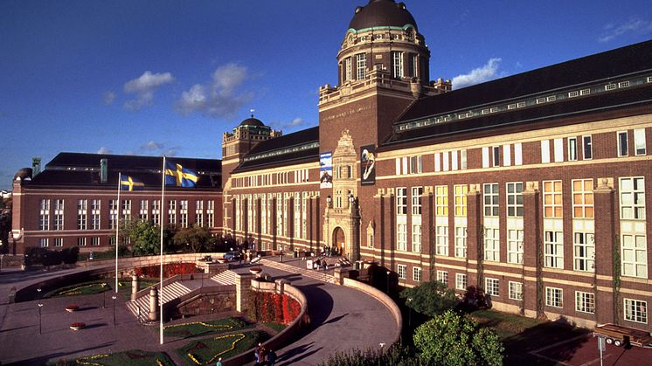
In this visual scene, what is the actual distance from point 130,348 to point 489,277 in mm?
27276

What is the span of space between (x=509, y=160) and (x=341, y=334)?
64.1 feet

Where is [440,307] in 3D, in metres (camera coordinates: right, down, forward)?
(7.88, 8.57, 33.16)

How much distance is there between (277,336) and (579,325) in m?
21.0

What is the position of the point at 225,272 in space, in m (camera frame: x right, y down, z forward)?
(-10.92, 9.74, 52.31)

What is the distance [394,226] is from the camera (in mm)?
48625

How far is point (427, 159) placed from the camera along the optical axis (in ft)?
147

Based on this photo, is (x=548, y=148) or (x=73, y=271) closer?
(x=548, y=148)

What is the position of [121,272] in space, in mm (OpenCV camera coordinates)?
(-26579, 11724, 62969)

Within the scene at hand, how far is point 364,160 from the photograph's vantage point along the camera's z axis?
52719 mm

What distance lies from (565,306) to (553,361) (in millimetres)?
7628

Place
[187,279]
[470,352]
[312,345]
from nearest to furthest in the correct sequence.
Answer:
1. [470,352]
2. [312,345]
3. [187,279]

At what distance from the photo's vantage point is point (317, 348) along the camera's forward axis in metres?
25.7

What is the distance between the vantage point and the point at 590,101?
114 feet

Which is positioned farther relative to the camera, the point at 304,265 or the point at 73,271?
the point at 73,271

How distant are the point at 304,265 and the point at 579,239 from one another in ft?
90.3

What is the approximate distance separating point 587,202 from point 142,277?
5167cm

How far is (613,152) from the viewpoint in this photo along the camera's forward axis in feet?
102

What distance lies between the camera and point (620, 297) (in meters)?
30.8

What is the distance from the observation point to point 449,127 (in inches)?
1767

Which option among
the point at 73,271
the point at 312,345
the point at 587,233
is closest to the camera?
the point at 312,345

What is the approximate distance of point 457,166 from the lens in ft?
137

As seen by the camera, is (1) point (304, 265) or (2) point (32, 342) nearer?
(2) point (32, 342)
